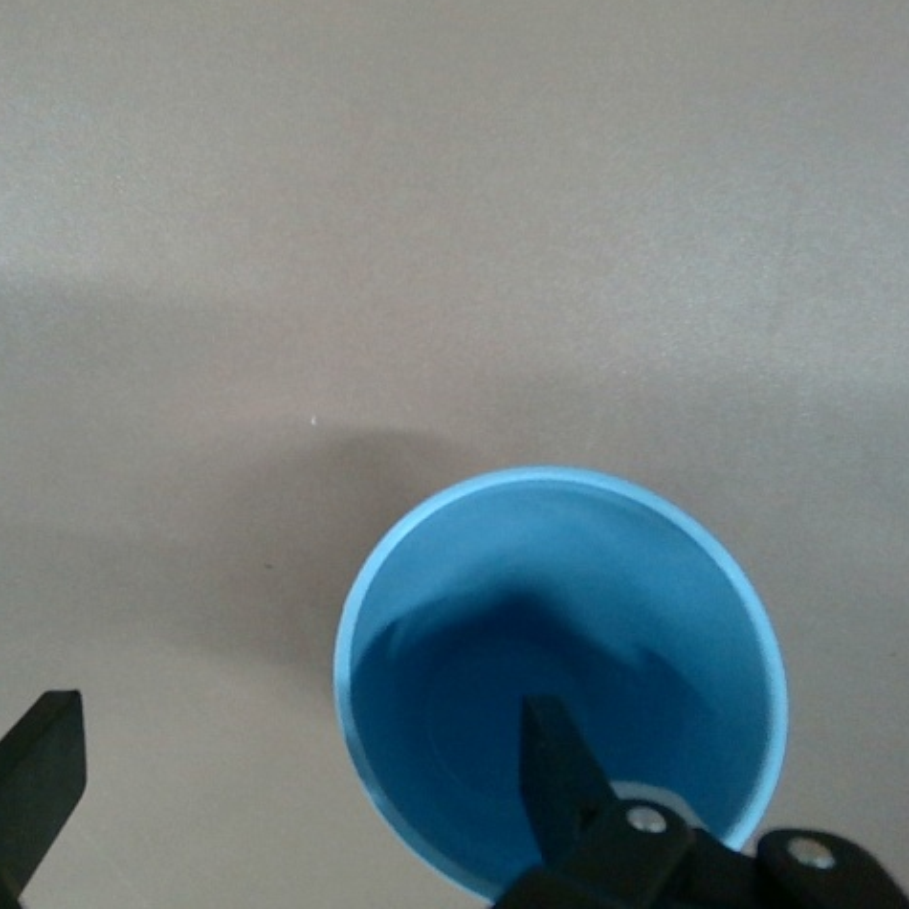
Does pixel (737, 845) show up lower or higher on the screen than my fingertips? lower
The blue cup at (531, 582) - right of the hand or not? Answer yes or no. yes
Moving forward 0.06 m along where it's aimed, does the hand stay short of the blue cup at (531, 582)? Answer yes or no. no
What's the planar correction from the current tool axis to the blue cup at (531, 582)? 0.056 m to the right, 0.029 m up
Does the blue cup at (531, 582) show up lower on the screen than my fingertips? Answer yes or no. no
